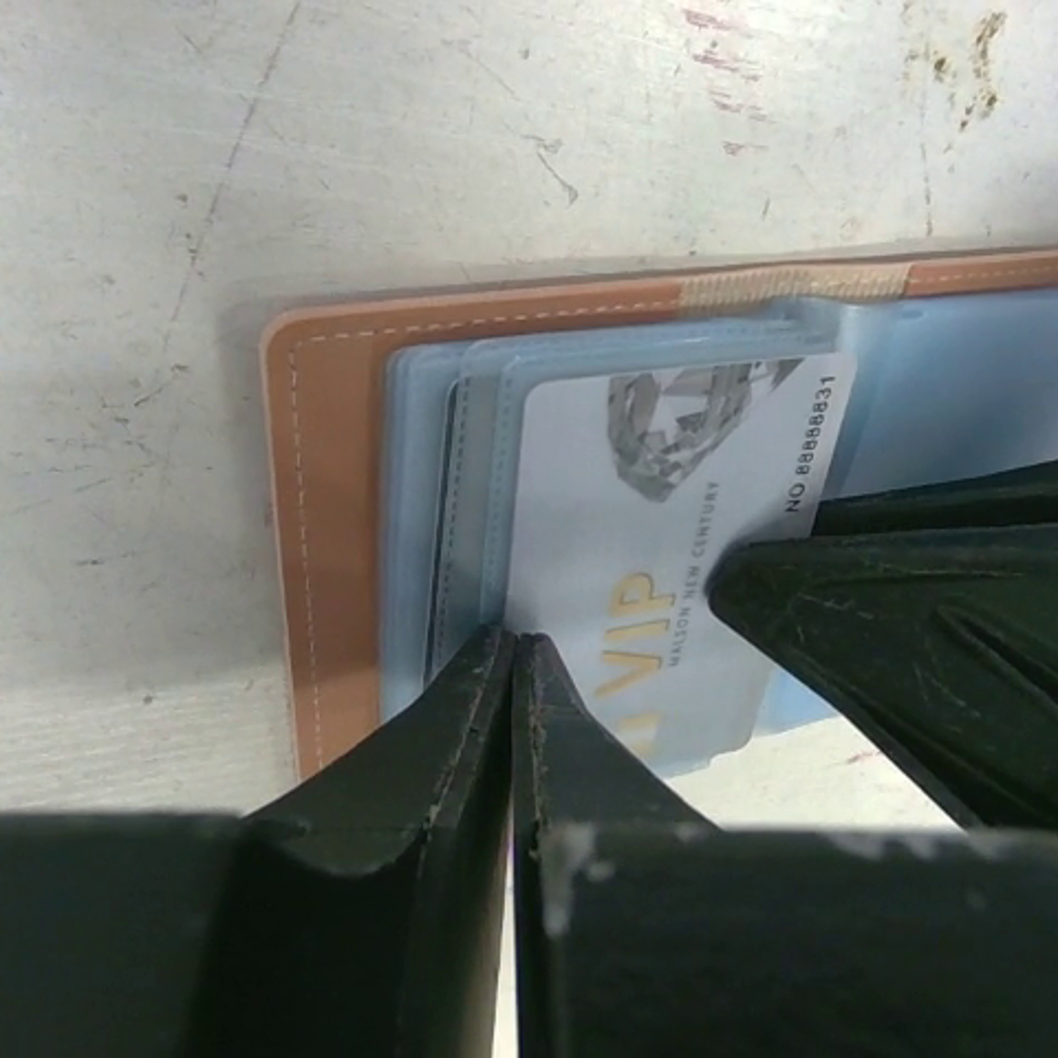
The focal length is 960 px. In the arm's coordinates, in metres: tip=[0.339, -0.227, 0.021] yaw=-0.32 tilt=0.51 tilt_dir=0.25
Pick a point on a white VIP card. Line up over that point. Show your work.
White VIP card: pixel (653, 532)
Where the gripper would land: (480, 598)
Gap right in the image ≈ 0.025 m
Gap up in the image ≈ 0.014 m
Image right, in the arm's axes = (cos(yaw), sin(yaw)) = (cos(-0.32), sin(-0.32)) = (0.949, -0.315)
Image up, in the arm's axes = (-sin(yaw), cos(yaw)) = (0.315, 0.949)
Move = gap right × image right + gap up × image up = 0.025 × (0.949, -0.315) + 0.014 × (0.315, 0.949) = (0.028, 0.005) m
Target = tip + move = (0.339, -0.227) + (0.028, 0.005) = (0.367, -0.222) m
Distance to move = √(0.028² + 0.005²) = 0.028 m
Lined up already (within 0.02 m)? 0.028 ≥ 0.02, so no
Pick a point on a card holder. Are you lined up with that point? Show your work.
Card holder: pixel (325, 508)
Where the gripper would land: (480, 598)
Gap right in the image ≈ -0.024 m
Gap up in the image ≈ 0.028 m
Image right, in the arm's axes = (cos(yaw), sin(yaw)) = (cos(-0.32), sin(-0.32)) = (0.949, -0.315)
Image up, in the arm's axes = (-sin(yaw), cos(yaw)) = (0.315, 0.949)
Move = gap right × image right + gap up × image up = -0.024 × (0.949, -0.315) + 0.028 × (0.315, 0.949) = (-0.014, 0.034) m
Target = tip + move = (0.339, -0.227) + (-0.014, 0.034) = (0.325, -0.193) m
Distance to move = √((-0.014)² + 0.034²) = 0.037 m
Lined up (within 0.02 m)? 0.037 ≥ 0.02, so no
